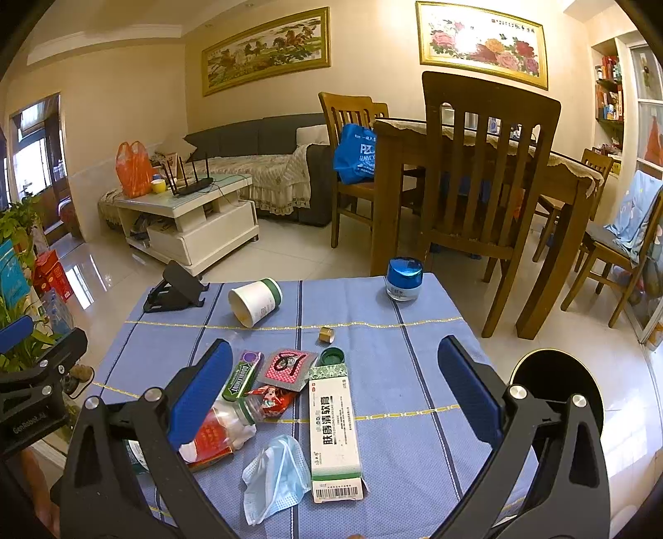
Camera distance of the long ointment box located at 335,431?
21.7 cm.
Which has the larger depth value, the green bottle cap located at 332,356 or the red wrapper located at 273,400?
The green bottle cap.
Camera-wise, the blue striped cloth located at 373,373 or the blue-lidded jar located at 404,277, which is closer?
The blue striped cloth.
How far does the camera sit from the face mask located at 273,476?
15.9 cm.
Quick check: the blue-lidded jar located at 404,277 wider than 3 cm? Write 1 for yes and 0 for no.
1
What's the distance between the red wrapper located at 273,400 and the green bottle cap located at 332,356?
10.4 cm.
